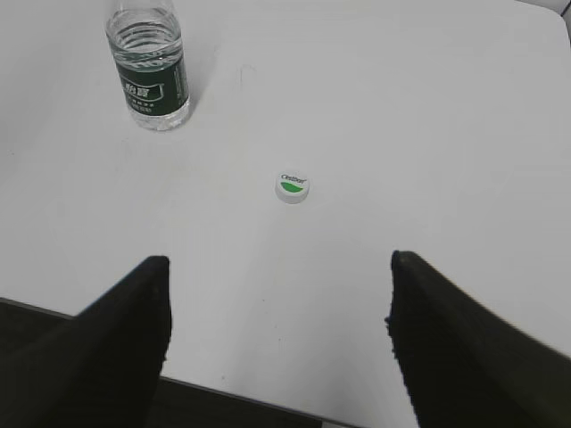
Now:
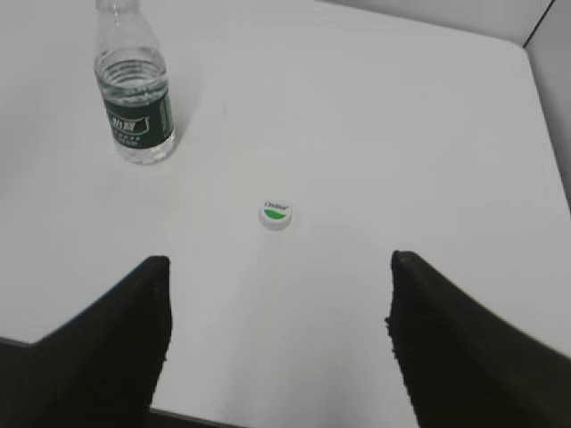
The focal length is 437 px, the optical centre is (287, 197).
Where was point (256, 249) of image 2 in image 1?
[270, 223]
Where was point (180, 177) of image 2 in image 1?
[195, 146]
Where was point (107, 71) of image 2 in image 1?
[120, 35]
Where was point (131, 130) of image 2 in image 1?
[145, 96]
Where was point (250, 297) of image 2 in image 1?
[263, 272]
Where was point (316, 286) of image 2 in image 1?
[330, 263]
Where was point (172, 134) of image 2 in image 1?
[188, 100]
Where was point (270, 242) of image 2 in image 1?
[285, 217]
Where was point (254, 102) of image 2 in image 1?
[273, 68]
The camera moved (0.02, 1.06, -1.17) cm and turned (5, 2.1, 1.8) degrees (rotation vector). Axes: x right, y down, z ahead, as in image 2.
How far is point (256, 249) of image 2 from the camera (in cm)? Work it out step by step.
In image 1: (270, 223)
Lens distortion: small
Corrected for the turn = (270, 223) rotated by (-5, -2.1, -1.8) degrees = (255, 262)
Shift in y = 262 - 249 = 13 px
Pixels from centre = 262 - 197 = 65 px
Depth = (focal length × move down - pixels from centre × move ahead) / shift = (437 × 1.06 - 65 × (-1.17)) / 13 = (463.22 - (-76.05)) / 13 = 539.27 / 13 = 41.5 cm
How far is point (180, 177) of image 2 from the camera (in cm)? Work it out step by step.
In image 1: (195, 146)
Lens distortion: small
Corrected for the turn = (195, 146) rotated by (-5, -2.1, -1.8) degrees = (178, 187)
Shift in y = 187 - 177 = 10 px
Pixels from centre = 187 - 197 = -10 px
Depth = (focal length × move down - pixels from centre × move ahead) / shift = (437 × 1.06 - (-10) × (-1.17)) / 10 = (463.22 - 11.7) / 10 = 451.52 / 10 = 45.2 cm
